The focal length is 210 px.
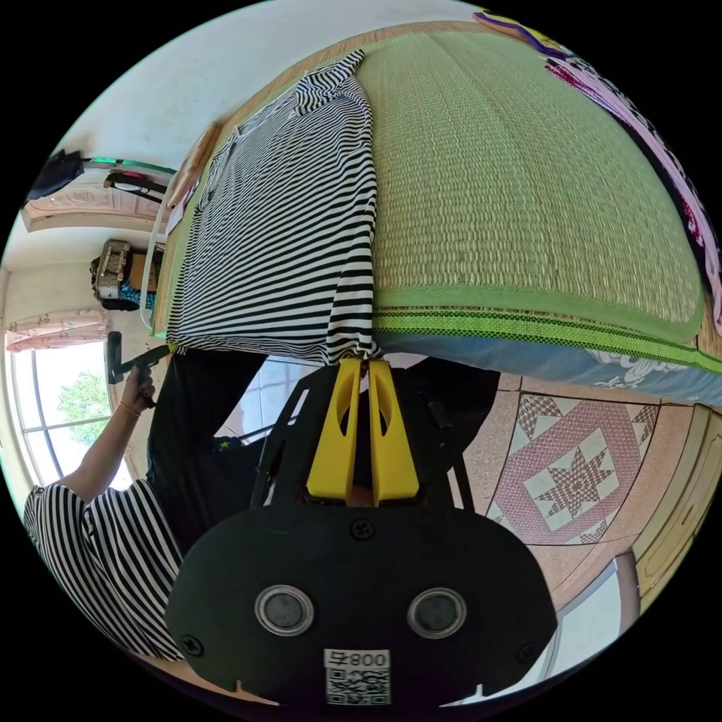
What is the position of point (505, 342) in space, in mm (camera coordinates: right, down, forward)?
(87, -14, 112)

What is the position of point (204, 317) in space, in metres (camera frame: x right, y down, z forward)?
(-0.295, -0.089, 0.320)

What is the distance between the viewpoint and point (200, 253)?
1.199 ft

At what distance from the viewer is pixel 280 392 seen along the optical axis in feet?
4.14

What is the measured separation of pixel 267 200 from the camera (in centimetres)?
22.0

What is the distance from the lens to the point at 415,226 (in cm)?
12.9

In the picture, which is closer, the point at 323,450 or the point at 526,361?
the point at 323,450

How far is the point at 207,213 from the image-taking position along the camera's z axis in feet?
1.19

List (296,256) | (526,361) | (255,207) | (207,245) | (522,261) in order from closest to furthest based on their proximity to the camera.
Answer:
(522,261) < (526,361) < (296,256) < (255,207) < (207,245)

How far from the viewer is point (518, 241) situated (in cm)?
9.4

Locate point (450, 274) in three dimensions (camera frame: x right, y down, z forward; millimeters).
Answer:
(54, -57, 118)

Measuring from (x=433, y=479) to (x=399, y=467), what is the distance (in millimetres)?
12

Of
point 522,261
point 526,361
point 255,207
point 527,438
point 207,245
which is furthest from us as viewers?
point 527,438

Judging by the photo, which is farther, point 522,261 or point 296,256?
point 296,256

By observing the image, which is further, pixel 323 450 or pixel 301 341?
pixel 301 341

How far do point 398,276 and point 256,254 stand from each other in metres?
0.20

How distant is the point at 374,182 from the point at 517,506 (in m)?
0.95

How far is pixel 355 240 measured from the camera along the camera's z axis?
141 millimetres

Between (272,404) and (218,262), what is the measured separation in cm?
116.8

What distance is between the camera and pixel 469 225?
4.30 inches

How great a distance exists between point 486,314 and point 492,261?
3.4cm

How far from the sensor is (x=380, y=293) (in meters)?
0.14

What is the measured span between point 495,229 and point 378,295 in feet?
0.30
